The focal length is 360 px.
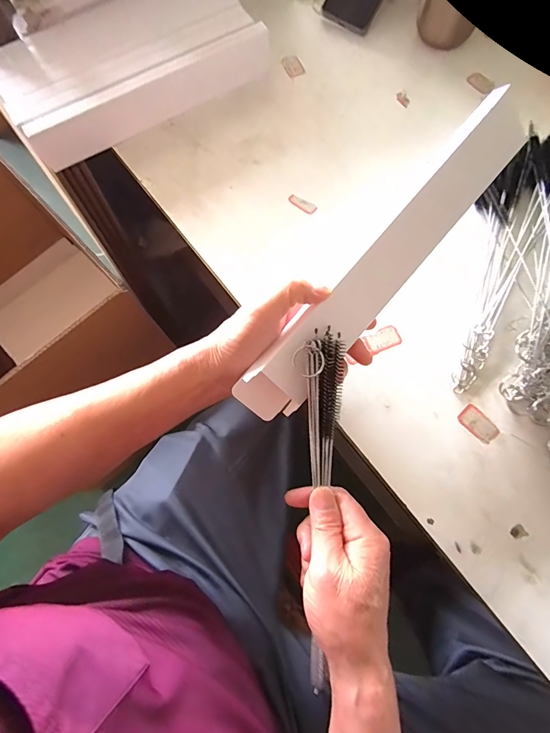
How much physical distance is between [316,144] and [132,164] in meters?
0.229

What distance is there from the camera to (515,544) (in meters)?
0.318

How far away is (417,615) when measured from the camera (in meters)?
0.599

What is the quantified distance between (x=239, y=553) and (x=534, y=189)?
1.728ft

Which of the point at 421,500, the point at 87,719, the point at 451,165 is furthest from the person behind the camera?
the point at 421,500

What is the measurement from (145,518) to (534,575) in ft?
1.247

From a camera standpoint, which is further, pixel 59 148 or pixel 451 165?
pixel 59 148

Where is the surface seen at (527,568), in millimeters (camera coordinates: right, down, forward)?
(215, 172, 311)

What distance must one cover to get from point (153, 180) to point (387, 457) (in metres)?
0.411

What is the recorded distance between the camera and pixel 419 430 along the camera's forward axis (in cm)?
35.0

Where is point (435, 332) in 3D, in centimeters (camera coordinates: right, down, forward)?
(16.5, -3.5, 37.4)

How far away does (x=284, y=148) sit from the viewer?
0.452 metres

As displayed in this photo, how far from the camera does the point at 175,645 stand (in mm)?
264

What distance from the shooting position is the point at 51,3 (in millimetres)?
439

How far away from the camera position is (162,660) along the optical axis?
0.817 feet

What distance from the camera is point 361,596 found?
252 mm

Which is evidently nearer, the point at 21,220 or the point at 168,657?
the point at 168,657

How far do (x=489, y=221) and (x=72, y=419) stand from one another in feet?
1.495

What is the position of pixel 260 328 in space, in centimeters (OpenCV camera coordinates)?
(-1.1, -3.0, 28.3)

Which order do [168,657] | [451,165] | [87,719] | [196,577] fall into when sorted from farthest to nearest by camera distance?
[196,577]
[451,165]
[168,657]
[87,719]

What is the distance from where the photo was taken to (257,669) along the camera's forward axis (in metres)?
0.308

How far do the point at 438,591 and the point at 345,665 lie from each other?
1.433ft

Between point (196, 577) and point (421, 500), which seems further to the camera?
point (196, 577)
